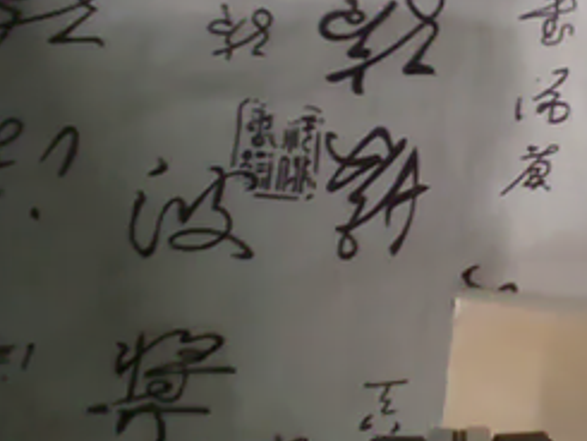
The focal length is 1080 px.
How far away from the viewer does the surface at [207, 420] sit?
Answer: About 352 millimeters
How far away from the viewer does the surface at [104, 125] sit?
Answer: About 356 millimeters
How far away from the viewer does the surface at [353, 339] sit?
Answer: About 345 millimeters
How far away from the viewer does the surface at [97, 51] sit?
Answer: About 356 millimeters
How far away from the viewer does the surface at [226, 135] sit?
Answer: About 351 millimeters
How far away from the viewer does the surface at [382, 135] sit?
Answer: About 344 millimeters
